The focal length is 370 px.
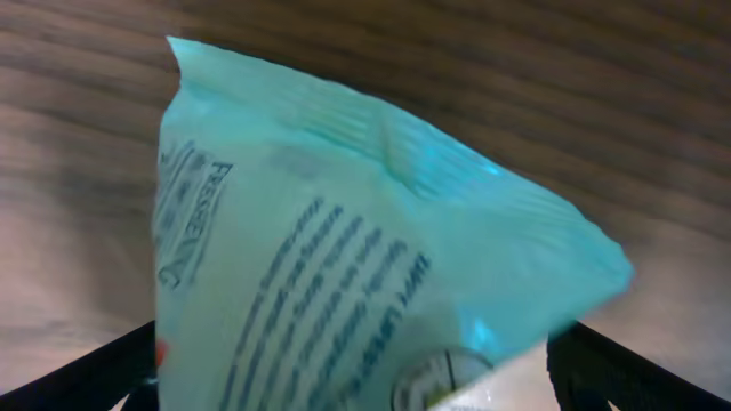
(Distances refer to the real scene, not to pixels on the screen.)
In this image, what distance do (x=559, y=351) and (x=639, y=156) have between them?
51 mm

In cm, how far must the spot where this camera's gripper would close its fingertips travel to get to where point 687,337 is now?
9.5

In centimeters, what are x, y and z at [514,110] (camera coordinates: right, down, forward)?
(3.3, -2.2, 8.3)

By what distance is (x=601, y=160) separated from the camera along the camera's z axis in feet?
0.29

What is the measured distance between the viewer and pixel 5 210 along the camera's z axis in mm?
87

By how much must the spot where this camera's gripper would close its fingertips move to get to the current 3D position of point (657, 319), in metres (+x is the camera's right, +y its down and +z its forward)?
(0.084, -0.001, 0.010)

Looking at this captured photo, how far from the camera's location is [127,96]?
8.0 centimetres

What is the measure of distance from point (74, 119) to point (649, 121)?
0.13 meters

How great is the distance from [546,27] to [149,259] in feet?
0.35

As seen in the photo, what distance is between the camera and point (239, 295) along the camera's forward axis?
50 millimetres

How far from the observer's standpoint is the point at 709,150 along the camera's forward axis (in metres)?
0.09

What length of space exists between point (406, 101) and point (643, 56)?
53mm

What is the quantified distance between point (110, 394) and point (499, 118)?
9.6cm

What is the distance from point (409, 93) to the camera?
0.267 feet

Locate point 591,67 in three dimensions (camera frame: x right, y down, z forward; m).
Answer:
(0.049, -0.030, 0.081)

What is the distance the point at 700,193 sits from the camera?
0.09 meters

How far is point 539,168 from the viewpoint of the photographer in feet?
0.29

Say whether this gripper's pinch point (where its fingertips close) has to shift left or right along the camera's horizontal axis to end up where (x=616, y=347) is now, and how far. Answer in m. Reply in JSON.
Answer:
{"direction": "right", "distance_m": 0.051}

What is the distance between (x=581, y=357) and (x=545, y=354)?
30mm

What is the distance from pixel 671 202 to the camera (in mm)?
92

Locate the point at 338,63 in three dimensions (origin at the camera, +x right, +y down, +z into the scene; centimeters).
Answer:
(-0.6, -3.0, 7.9)

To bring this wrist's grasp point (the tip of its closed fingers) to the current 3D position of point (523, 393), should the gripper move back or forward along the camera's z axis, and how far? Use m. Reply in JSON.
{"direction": "forward", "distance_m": 0.018}
